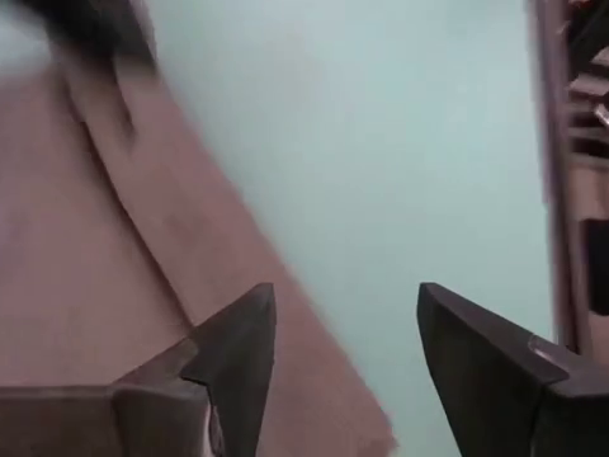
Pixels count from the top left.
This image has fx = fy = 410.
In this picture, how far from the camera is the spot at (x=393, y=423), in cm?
16.6 cm
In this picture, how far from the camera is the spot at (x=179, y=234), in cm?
19.2 cm
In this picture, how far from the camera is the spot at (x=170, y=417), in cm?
4.6 cm
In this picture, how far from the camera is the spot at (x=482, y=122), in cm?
24.3 cm
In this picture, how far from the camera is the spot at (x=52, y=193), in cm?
19.4 cm
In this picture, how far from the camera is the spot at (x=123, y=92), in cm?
22.3 cm
